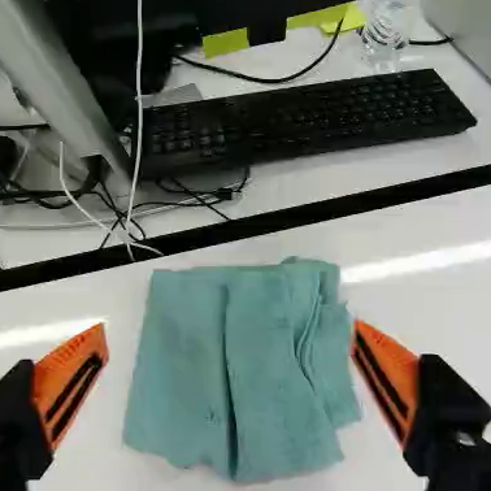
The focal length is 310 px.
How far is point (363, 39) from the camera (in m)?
0.453
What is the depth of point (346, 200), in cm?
38.7
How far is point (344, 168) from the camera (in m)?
0.400
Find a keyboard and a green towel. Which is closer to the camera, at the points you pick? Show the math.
Keyboard: pixel (302, 118), depth ≈ 40.0 cm
Green towel: pixel (239, 369), depth ≈ 29.0 cm
Depths: 29.0 < 40.0
Closer to the camera: green towel
